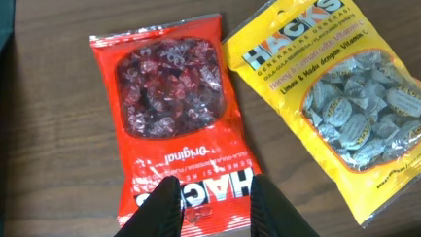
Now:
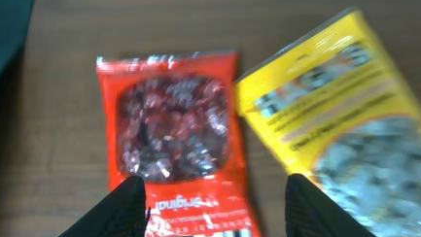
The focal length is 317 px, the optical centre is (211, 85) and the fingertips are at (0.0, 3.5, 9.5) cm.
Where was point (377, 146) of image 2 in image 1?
[357, 80]
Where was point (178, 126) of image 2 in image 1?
[176, 87]
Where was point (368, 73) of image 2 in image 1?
[341, 18]
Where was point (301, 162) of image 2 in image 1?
[292, 103]
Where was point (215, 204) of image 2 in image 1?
[218, 150]
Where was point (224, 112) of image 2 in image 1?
[215, 69]
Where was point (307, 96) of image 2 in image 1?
[289, 45]
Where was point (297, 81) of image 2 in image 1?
[279, 33]
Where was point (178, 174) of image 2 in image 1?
[182, 129]
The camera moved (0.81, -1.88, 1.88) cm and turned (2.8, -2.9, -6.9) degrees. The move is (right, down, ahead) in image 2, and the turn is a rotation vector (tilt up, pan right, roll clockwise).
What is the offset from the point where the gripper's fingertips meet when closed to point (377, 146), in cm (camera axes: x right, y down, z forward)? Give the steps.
Match in image 1: (357, 80)
Lens distortion: small
Without the rotation = (357, 80) rotated by (-2.8, 2.9, 6.9) degrees = (376, 115)
Shift in y = 115 - 146 = -31 px
Pixels from centre = 115 - 85 = 30 px
Depth = (focal length * move down - pixels from centre * move ahead) / shift = (317 * (-1.88) - 30 * 1.88) / (-31) = (-595.96 - 56.4) / (-31) = -652.36 / (-31) = 21.0 cm
Right of the camera ~ 11.2 cm
Down from the camera ~ 4.1 cm
Offset = (right, down, depth) - fingertips = (11.2, 4.1, 21.0) - (0.0, 3.5, 9.5) = (11.2, 0.6, 11.5) cm
Between the fingers? no
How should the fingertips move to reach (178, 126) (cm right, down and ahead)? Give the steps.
Match in image 1: (176, 87)
Lens distortion: small
Without the rotation = (176, 87) rotated by (-2.8, 2.9, 6.9) degrees = (191, 99)
Shift in y = 99 - 126 = -27 px
Pixels from centre = 99 - 85 = 14 px
Depth = (focal length * move down - pixels from centre * move ahead) / shift = (317 * (-1.88) - 14 * 1.88) / (-27) = (-595.96 - 26.32) / (-27) = -622.28 / (-27) = 23.0 cm
Right of the camera = (x - centre x) * depth / focal length = (178 - 211) * 23.0 / 317 = -2.4 cm
Down from the camera = (y - centre y) * depth / focal length = (126 - 85) * 23.0 / 317 = 3.0 cm
Offset = (right, down, depth) - fingertips = (-2.4, 3.0, 23.0) - (0.0, 3.5, 9.5) = (-2.4, -0.5, 13.5) cm
Between the fingers? no
